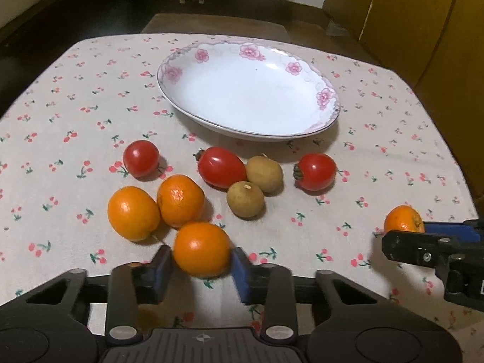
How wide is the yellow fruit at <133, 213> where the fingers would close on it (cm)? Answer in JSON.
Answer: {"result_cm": 3.2}
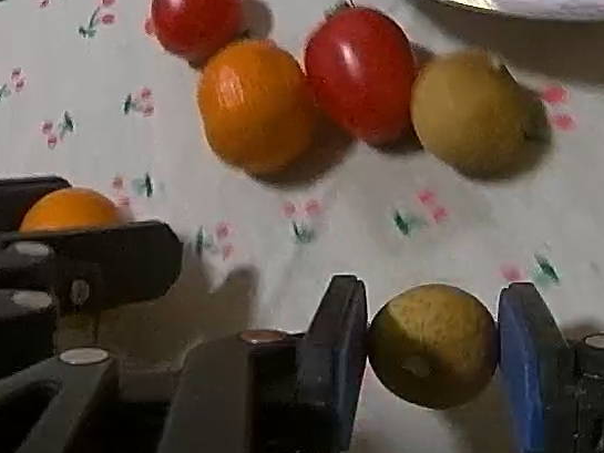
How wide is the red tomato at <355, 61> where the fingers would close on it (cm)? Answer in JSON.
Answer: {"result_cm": 3.0}
